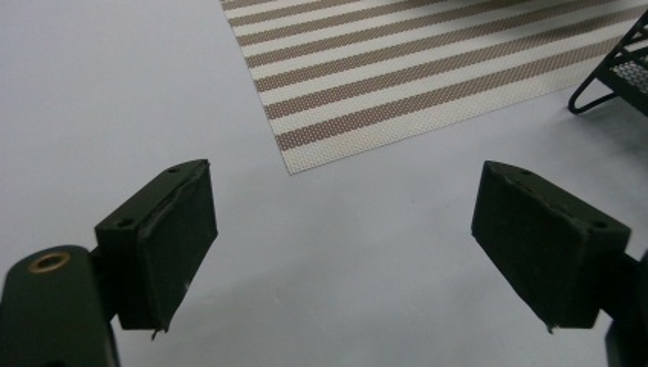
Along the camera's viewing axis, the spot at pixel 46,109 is 192 mm out.
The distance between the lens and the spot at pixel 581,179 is 158 mm.
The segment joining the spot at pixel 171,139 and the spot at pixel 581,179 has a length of 207 mm.
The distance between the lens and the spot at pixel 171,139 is 177 mm.
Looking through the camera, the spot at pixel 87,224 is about 151 mm away.
